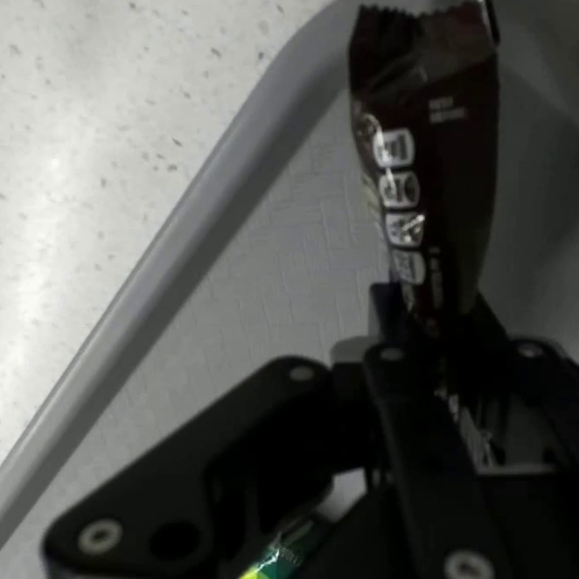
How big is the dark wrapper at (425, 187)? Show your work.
Physical size ~ 6.7 cm
Edge pixels: (422, 15), (429, 334)
Apparent size = sqrt((429 - 422)**2 + (334 - 15)**2) = 319 px
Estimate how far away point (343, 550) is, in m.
0.080
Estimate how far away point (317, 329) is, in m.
0.220
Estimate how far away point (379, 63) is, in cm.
12.3
